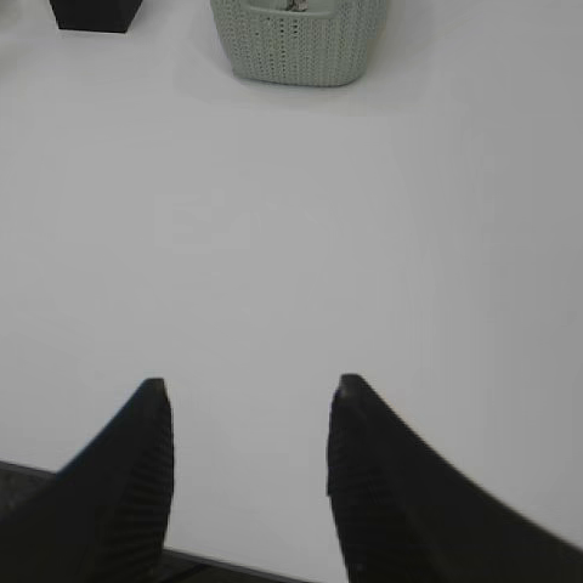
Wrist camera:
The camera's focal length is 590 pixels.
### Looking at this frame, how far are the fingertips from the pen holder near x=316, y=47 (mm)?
roughly 422 millimetres

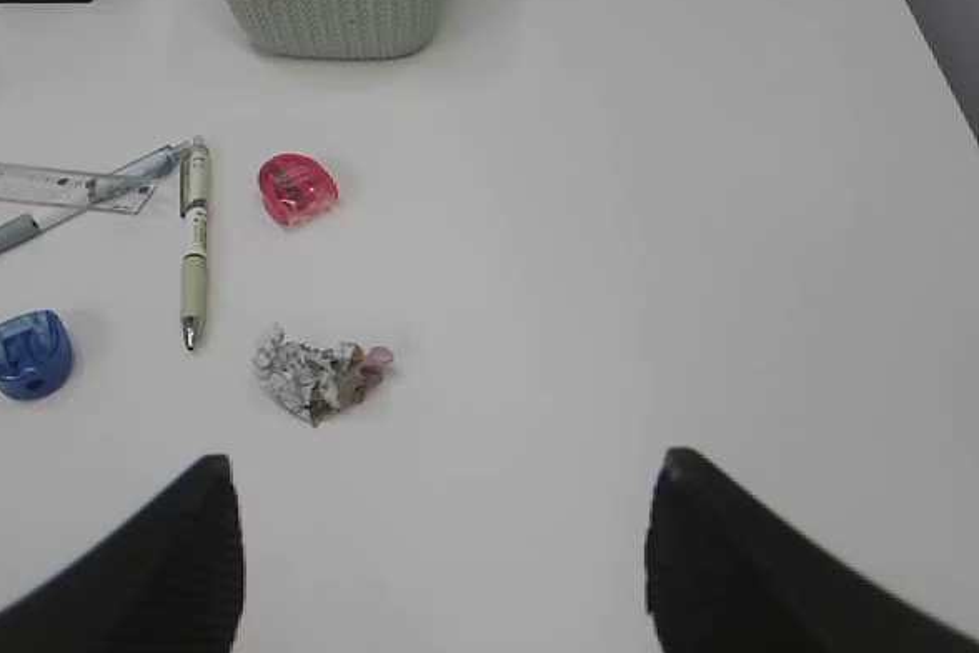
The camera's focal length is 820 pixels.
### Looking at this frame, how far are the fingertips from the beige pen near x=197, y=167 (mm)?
roughly 383 millimetres

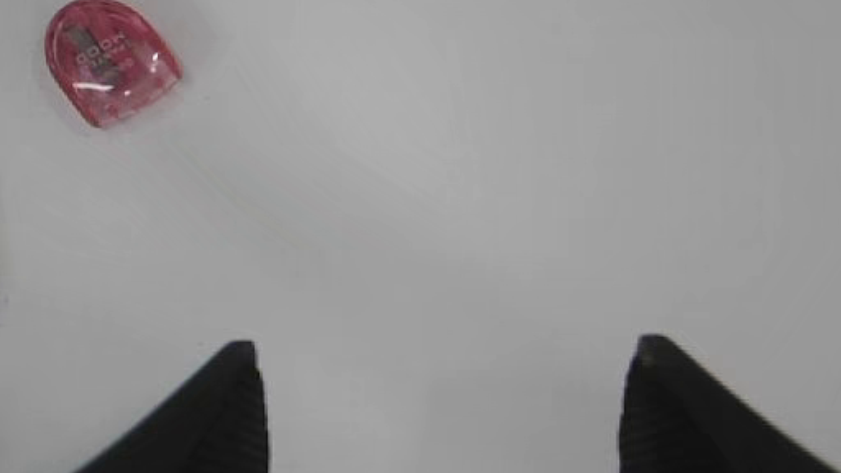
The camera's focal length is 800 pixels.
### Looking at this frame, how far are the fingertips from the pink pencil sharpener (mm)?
roughly 208 millimetres

